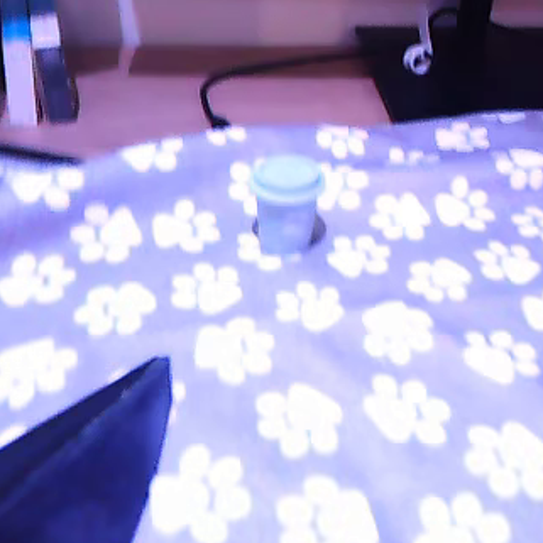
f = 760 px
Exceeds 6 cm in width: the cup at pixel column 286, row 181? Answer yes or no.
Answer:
No.
